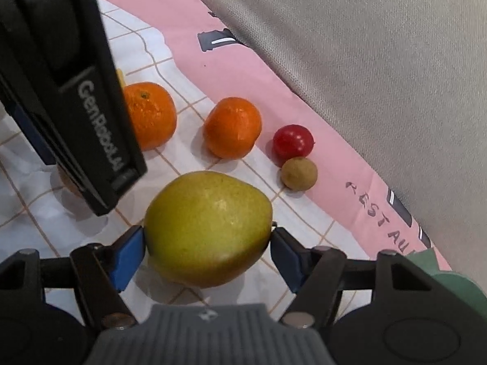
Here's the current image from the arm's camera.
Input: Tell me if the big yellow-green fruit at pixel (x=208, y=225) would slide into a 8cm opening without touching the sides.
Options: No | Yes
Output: Yes
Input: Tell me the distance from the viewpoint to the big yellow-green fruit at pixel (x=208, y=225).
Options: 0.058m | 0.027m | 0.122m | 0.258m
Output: 0.122m
